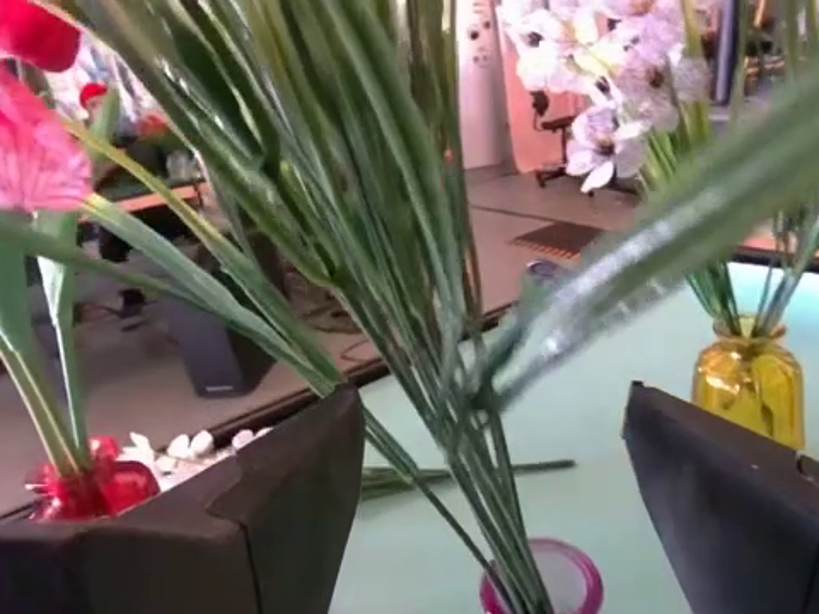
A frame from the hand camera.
To point right at the red tulip seen at (x=24, y=28), I need to shift 0.174 metres to the left and 0.086 metres up.
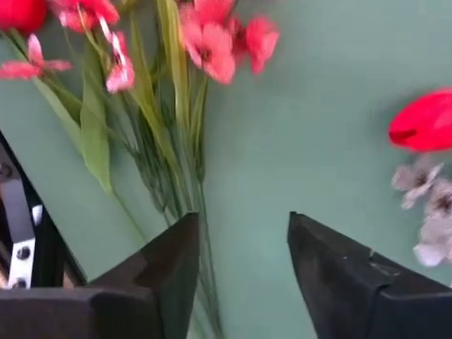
To point right at the red tulip seen at (x=440, y=122), I need to shift 0.099 metres to the right and 0.027 metres up.
